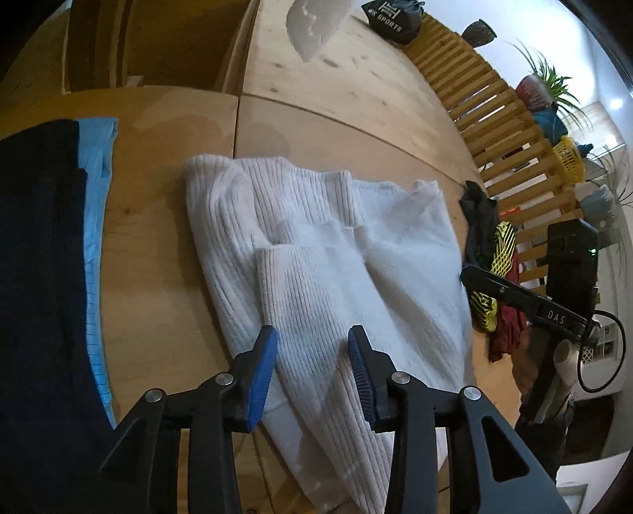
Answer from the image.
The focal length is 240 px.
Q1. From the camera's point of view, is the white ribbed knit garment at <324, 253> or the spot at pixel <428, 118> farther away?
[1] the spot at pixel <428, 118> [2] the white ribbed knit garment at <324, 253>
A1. 1

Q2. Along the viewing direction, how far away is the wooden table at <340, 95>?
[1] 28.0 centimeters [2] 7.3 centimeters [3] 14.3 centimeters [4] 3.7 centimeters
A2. 1

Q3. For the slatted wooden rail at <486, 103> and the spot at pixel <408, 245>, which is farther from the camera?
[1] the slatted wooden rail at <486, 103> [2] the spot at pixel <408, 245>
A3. 1

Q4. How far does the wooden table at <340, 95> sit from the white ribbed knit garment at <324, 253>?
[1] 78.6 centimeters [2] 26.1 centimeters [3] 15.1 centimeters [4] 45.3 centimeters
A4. 2

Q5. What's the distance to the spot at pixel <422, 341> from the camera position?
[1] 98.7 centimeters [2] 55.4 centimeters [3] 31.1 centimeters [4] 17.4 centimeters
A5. 4

